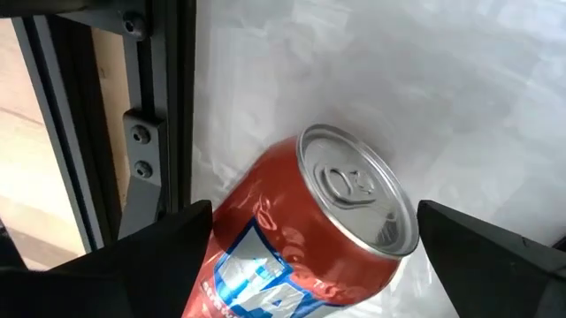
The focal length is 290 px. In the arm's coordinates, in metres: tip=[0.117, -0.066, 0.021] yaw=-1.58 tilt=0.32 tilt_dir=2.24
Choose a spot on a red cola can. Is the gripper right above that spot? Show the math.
Red cola can: pixel (315, 234)
Going straight down, the gripper lands at: (311, 211)
Offset right in the picture ≈ 0.005 m
Offset up in the picture ≈ 0.013 m (as if seen from straight overhead; perspective puts the point's pixel below the landing spot)
Picture right, in the arm's axes = (cos(yaw), sin(yaw)) = (cos(-1.58), sin(-1.58)) = (-0.009, -1.000)
Picture up, in the arm's axes = (-sin(yaw), cos(yaw)) = (1.000, -0.009)
Move = offset right · picture right + offset up · picture up = 0.005 · (-0.009, -1.000) + 0.013 · (1.000, -0.009) = (0.013, -0.005) m
Goal = tip + move = (0.117, -0.066) + (0.013, -0.005) = (0.130, -0.071) m
Distance to move = √(0.013² + (-0.005)²) = 0.014 m
Lined up (within 0.02 m)? 0.014 < 0.02, so yes
